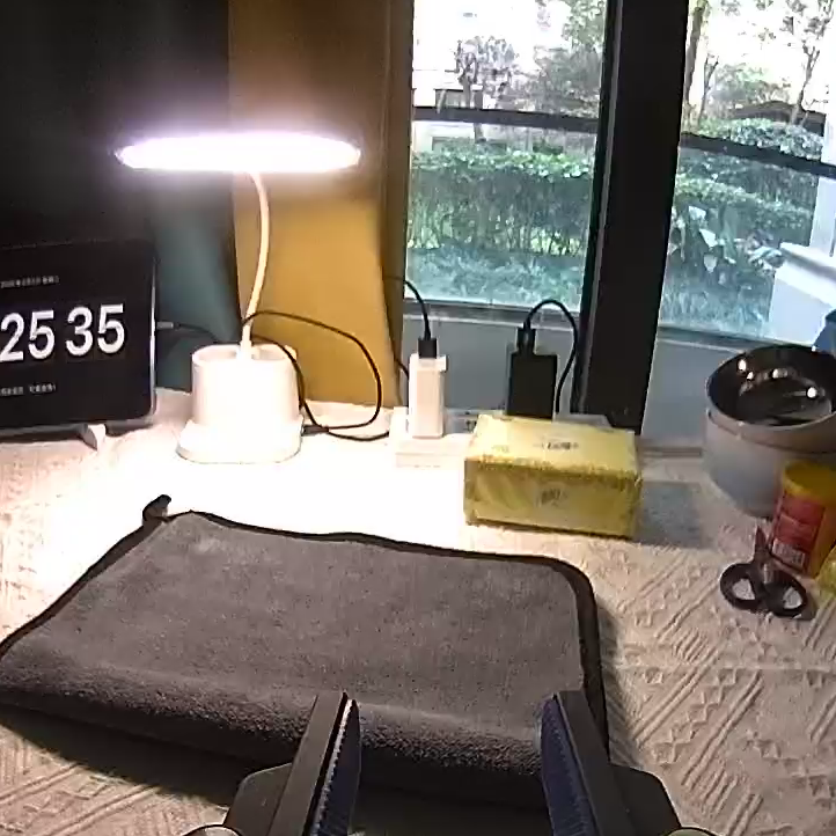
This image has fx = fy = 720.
What sign is the towel @ (211, 631)'s horizontal offset from centre if leftward counts as positive, negative or positive?
Positive

If the towel @ (211, 631) were nudged away from the picture's centre line, which way would it travel, left or right?
Left

